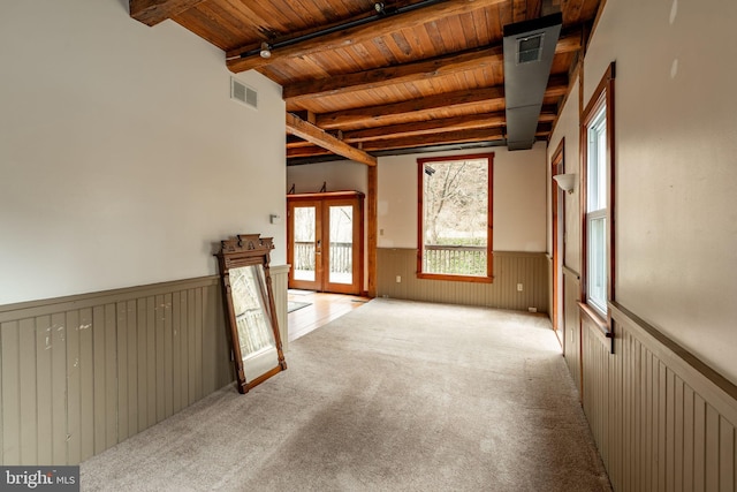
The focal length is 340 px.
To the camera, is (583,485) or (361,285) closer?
(583,485)

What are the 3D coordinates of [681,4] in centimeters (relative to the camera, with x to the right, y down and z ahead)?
(104, -80, 114)

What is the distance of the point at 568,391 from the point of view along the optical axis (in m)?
2.89

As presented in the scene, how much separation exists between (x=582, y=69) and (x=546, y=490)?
289cm

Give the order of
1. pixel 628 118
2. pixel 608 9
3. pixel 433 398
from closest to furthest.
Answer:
1. pixel 628 118
2. pixel 608 9
3. pixel 433 398

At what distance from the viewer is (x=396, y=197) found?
6746 mm

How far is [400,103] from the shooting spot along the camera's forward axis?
4293 mm

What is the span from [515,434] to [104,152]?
10.5ft

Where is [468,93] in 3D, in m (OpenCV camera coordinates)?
(1.13, -1.72, 3.91)

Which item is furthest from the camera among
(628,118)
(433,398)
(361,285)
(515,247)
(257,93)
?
(361,285)

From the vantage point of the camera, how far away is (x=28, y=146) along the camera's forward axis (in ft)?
5.87

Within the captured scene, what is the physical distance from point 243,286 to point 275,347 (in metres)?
0.70

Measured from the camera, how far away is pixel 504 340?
4238mm

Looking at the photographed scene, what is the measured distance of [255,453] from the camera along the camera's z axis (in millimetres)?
2105

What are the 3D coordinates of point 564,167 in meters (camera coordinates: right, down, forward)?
(2.09, -0.83, 3.67)

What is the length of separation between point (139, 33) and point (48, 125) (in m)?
0.91

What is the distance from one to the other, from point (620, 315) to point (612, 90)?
1197mm

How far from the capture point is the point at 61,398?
1939 millimetres

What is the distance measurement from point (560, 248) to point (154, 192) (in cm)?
434

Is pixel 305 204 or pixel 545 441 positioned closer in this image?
pixel 545 441

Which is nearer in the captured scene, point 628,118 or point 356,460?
point 628,118

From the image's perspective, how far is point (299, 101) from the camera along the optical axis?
14.0ft

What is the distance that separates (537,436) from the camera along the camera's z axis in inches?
89.6
